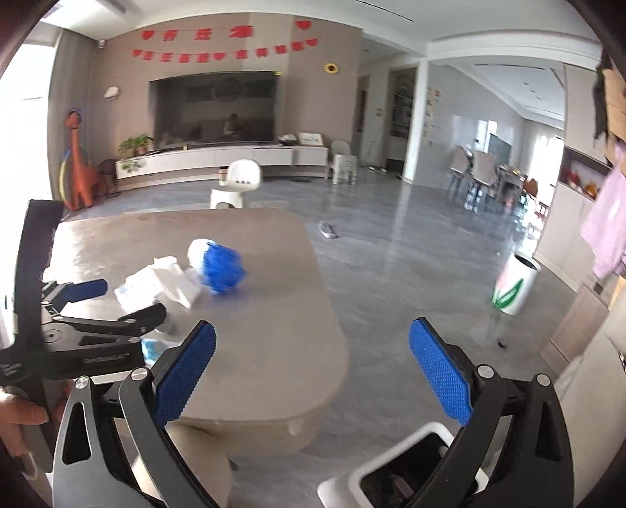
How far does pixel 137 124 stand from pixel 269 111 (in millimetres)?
1677

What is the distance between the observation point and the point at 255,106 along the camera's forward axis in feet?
7.71

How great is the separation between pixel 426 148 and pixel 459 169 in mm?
663

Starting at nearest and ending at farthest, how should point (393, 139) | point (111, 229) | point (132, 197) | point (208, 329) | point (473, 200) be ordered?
point (208, 329)
point (111, 229)
point (132, 197)
point (473, 200)
point (393, 139)

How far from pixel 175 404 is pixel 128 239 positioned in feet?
2.14

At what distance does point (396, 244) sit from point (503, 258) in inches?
42.30

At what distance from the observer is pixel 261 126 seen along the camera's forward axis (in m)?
2.50

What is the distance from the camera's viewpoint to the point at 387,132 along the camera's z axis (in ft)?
13.25

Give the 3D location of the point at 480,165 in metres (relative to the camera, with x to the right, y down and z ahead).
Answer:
(2.490, -1.367, 2.764)

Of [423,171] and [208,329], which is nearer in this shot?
[208,329]

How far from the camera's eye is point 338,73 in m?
2.46

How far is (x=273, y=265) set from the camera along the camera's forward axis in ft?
1.60

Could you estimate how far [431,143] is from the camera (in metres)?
3.24

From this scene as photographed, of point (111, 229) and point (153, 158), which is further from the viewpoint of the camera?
point (153, 158)

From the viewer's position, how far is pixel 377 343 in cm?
82.4

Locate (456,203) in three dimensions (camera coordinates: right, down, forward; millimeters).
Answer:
(2098, -786, 3024)

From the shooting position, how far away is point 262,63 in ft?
7.06

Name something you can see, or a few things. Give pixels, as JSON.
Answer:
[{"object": "bin", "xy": [391, 476]}]
